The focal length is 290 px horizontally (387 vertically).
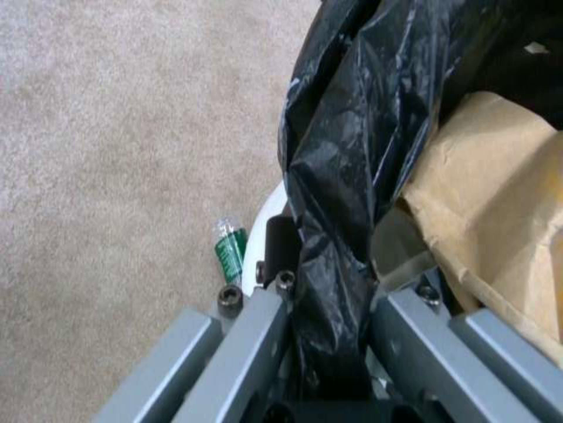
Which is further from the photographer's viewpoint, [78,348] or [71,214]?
[71,214]

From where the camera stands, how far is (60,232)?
447 mm

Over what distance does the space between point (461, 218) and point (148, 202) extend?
496 mm

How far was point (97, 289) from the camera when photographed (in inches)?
17.14

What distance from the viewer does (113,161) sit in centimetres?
51.7

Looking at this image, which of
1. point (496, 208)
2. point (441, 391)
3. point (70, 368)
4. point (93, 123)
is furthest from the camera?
point (93, 123)

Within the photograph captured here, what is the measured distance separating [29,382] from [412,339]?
48.7 centimetres

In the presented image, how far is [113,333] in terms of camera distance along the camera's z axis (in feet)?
1.38

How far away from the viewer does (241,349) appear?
0.255 feet

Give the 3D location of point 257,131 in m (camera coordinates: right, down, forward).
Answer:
(-0.052, -0.136, 0.648)

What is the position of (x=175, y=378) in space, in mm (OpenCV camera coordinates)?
(-27, 32, 73)

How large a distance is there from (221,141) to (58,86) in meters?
0.31

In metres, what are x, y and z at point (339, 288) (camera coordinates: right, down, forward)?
(0.018, 0.018, 0.090)

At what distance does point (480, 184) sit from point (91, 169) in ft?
1.85

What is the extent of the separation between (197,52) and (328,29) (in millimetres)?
649

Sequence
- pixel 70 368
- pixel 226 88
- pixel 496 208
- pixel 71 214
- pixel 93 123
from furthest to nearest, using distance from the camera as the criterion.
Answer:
1. pixel 226 88
2. pixel 93 123
3. pixel 71 214
4. pixel 70 368
5. pixel 496 208

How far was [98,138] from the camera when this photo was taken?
0.52 meters

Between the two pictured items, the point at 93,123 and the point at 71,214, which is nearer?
the point at 71,214

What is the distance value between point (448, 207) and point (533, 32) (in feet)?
0.27

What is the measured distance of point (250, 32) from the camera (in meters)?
0.77

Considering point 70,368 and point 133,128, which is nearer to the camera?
point 70,368

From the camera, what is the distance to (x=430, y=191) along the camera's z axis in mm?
134

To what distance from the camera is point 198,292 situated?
479 millimetres
